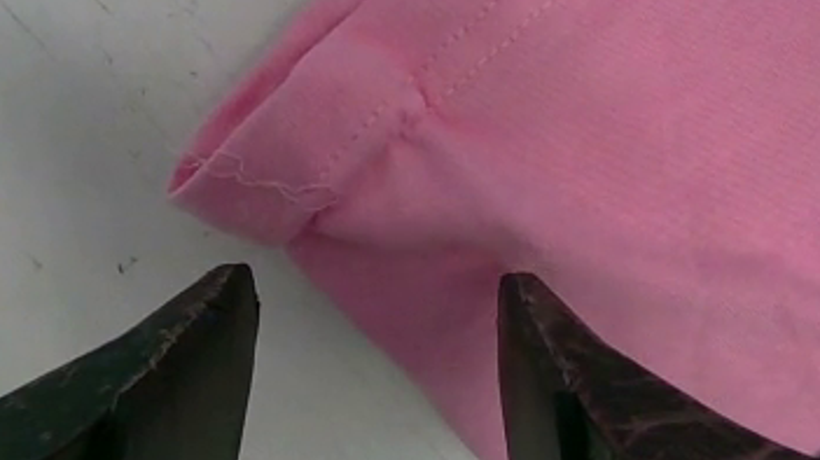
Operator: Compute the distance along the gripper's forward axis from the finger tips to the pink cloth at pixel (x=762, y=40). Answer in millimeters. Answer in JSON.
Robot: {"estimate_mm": 31}
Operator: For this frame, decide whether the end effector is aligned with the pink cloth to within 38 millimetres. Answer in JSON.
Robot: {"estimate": false}
